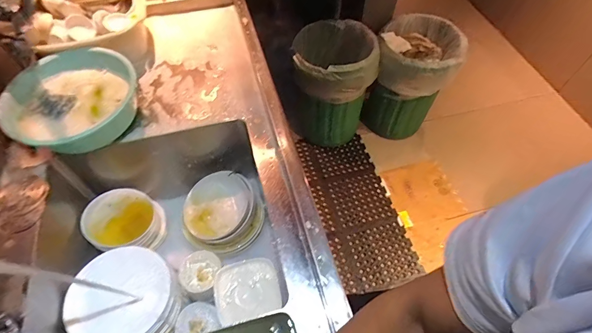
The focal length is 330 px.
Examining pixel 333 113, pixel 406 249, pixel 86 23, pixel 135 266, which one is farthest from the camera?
pixel 333 113

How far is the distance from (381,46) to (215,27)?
0.792 m

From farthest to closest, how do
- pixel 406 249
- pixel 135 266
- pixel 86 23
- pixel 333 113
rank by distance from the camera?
pixel 333 113, pixel 406 249, pixel 86 23, pixel 135 266

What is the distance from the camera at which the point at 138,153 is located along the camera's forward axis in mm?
1015

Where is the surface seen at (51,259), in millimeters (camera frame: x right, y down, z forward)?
(-571, 218, 775)

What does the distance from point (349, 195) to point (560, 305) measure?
5.087ft

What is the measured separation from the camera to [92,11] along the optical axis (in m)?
0.968

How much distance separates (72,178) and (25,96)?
0.236 meters

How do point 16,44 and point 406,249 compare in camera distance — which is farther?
point 406,249

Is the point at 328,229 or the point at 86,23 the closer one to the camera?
the point at 86,23

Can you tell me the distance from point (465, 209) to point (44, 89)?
1750 mm

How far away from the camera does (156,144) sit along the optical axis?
3.337 feet

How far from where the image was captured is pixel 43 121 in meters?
0.817

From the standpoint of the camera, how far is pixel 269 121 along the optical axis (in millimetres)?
883

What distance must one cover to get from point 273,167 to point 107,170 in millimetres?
545

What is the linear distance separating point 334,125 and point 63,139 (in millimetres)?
1245

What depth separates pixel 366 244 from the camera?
1.568 meters

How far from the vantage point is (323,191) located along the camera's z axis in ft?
5.653

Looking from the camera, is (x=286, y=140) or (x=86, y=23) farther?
(x=86, y=23)

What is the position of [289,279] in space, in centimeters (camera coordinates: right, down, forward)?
(-1.3, 23.6, 69.3)

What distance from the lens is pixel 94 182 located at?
100.6 cm

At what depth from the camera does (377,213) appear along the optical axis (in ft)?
5.412

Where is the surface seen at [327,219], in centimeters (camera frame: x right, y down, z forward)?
(15.5, 25.8, 162.6)
